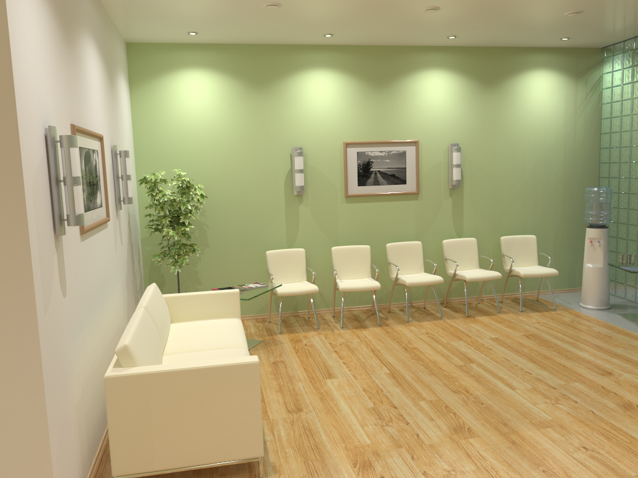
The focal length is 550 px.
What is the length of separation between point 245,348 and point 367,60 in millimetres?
4181

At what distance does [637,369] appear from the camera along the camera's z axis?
192 inches

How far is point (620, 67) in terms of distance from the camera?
716 centimetres

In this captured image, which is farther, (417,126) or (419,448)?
(417,126)

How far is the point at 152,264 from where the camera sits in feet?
21.8

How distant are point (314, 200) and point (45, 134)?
429 cm

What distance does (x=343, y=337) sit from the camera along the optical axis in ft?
19.9

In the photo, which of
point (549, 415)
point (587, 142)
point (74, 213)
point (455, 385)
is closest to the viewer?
point (74, 213)

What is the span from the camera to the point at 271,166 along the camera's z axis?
22.3 ft

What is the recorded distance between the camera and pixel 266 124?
22.0 ft

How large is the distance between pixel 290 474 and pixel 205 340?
4.66 ft

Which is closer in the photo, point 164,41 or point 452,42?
point 164,41

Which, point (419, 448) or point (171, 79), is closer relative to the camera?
point (419, 448)

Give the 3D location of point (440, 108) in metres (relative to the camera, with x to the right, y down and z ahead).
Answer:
(1.57, -1.68, 7.13)

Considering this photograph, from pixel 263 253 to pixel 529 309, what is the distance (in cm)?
342

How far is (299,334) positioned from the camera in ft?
20.5

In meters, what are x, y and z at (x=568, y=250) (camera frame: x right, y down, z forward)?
(3.50, 0.16, 7.75)

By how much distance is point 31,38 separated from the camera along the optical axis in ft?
8.97

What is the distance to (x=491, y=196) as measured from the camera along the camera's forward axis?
7416 mm

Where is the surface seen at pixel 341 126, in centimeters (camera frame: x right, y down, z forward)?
(28, -141, 690)

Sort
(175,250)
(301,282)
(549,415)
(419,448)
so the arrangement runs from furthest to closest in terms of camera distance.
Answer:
(301,282)
(175,250)
(549,415)
(419,448)

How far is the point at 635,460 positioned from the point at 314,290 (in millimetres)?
3617

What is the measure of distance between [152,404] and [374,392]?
202 centimetres
